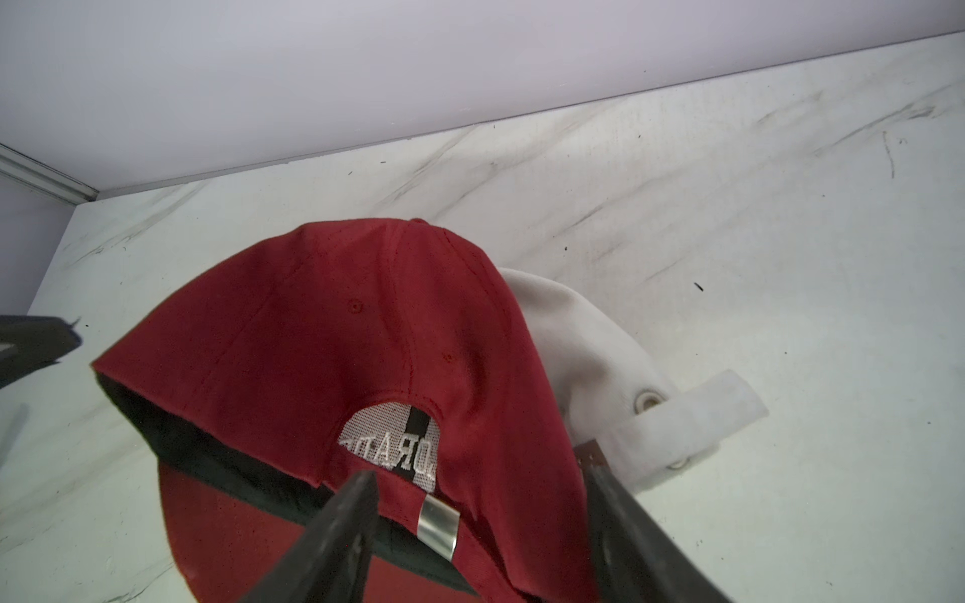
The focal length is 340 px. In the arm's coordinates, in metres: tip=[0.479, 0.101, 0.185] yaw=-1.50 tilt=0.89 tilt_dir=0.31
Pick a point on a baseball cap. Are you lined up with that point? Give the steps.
Baseball cap: pixel (343, 355)
Where the gripper would land if it went straight down: (543, 462)
Error right in the picture ≈ -0.090 m
Error up in the picture ≈ 0.051 m
Picture right, in the arm's axes = (cos(yaw), sin(yaw)) = (cos(-1.50), sin(-1.50)) = (0.071, -0.997)
Picture up, in the arm's axes = (-sin(yaw), cos(yaw)) = (0.997, 0.071)
Move = error right · picture right + error up · picture up = -0.090 · (0.071, -0.997) + 0.051 · (0.997, 0.071) = (0.044, 0.093) m
New position = tip + move = (0.479, 0.101) + (0.044, 0.093) = (0.523, 0.194) m
Length of the move = √(0.044² + 0.093²) = 0.103 m
Lined up (within 0.02 m)? 0.103 ≥ 0.02, so no
